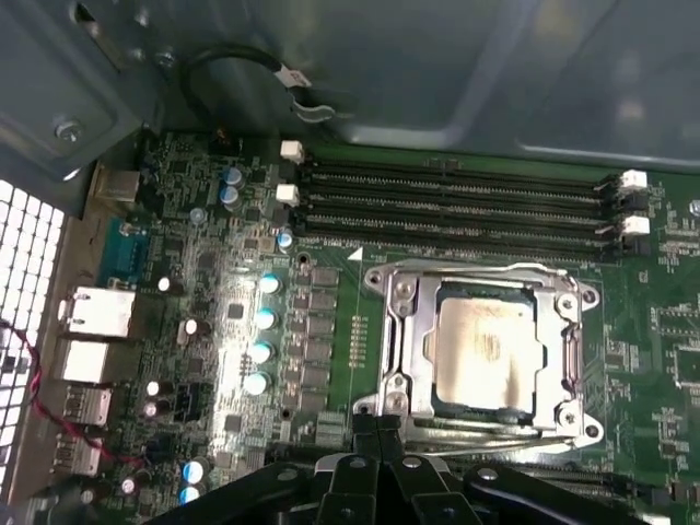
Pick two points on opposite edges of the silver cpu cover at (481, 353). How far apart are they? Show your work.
Actual size ≈ 8.3 cm
Edge pixels: (382, 346), (581, 360)
Size in pixels = √((581 − 382)² + (360 − 346)²) = 199 px
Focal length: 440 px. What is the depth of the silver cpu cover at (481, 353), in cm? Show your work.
Depth = focal length × actual size ÷ size in pixels = 440 × 8.3 ÷ 199 = 18.4 cm
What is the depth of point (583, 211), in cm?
19.4
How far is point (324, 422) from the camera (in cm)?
17.8
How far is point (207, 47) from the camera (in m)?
0.150
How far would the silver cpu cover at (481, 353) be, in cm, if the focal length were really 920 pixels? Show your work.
Depth = focal length × actual size ÷ size in pixels = 920 × 8.3 ÷ 199 = 38.4 cm
